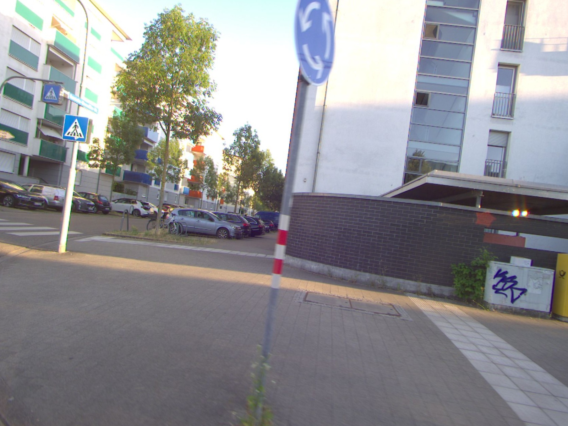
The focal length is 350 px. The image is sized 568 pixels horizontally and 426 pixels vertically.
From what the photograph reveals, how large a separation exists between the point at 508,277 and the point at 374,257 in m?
2.67

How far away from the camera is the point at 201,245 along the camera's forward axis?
13.2m

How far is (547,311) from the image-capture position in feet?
22.7

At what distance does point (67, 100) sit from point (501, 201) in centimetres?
1061

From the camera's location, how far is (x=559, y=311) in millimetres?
6999

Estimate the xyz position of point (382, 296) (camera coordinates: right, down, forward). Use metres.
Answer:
(1.99, 1.64, 7.05)

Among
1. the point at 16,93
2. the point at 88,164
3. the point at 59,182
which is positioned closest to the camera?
the point at 16,93

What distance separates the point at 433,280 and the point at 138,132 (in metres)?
29.0

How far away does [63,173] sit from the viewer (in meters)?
31.2

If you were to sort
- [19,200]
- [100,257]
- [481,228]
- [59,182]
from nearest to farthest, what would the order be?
[481,228]
[100,257]
[19,200]
[59,182]

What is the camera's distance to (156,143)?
47.3 meters

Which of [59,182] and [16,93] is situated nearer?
[16,93]

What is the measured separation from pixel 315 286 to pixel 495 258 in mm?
3775

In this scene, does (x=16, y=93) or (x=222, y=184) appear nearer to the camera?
(x=16, y=93)

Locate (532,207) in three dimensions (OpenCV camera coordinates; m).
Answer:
(6.27, -0.14, 8.83)

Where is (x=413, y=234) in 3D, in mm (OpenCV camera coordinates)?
(2870, 465, 7745)

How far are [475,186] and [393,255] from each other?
7.39ft

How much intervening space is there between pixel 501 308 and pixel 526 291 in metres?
0.58

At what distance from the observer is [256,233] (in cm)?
2317

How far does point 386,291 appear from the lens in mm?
7664

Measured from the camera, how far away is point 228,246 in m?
14.4

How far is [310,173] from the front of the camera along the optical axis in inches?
602

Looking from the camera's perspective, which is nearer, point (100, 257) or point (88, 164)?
point (100, 257)
